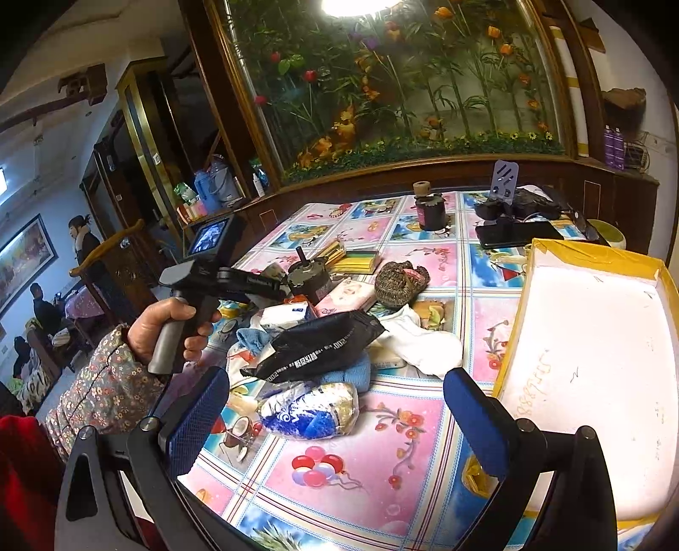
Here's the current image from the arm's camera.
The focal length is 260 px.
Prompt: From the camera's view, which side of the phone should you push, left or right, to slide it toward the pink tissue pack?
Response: right

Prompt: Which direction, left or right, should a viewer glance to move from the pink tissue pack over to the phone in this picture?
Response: right

